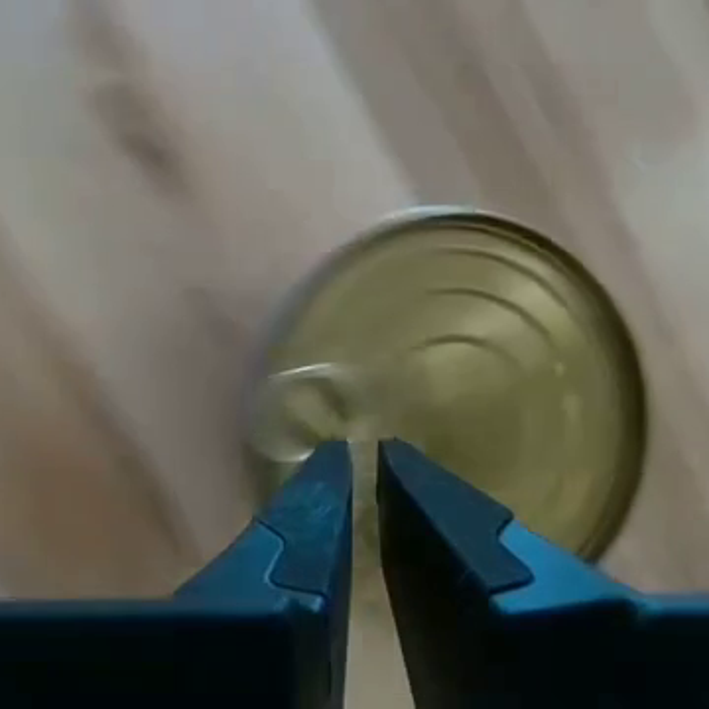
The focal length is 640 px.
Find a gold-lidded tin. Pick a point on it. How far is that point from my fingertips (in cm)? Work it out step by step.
Where the fingertips would meet: at (375, 466), depth: about 10.9 cm
Gold-lidded tin: at (450, 343), depth: about 15.7 cm
Ahead = object depth - fingertip depth = 15.7 - 10.9 = 4.8 cm
Right of the fingertips: about 2.3 cm
Down from the fingertips: about -2.2 cm
Straight-line distance = sqrt(ahead^2 + right^2 + down^2) = sqrt(4.8^2 + 2.3^2 + (-2.2)^2) = 5.8 cm
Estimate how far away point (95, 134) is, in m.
0.146
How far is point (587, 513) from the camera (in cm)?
15.2
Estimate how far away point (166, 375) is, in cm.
14.9
